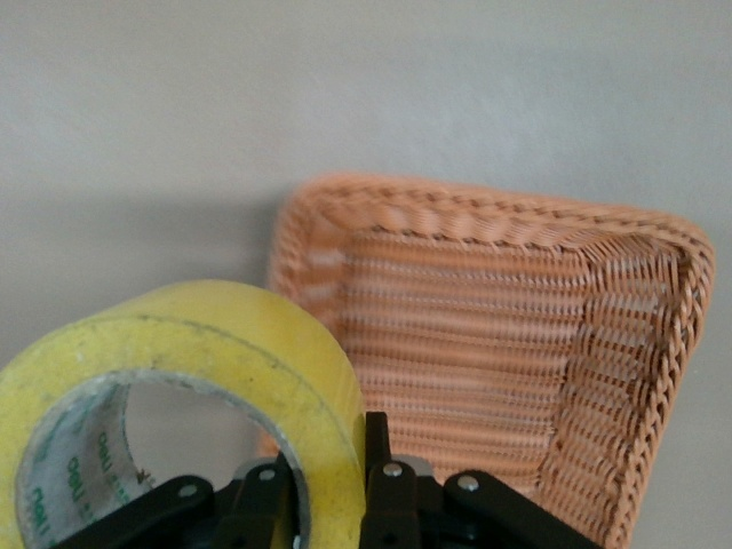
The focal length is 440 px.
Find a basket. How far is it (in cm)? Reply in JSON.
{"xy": [519, 331], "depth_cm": 31.1}
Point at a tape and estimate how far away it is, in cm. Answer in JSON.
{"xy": [230, 340], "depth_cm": 10.5}
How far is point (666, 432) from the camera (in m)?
0.336
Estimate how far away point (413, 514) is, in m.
0.093
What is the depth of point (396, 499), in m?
0.104
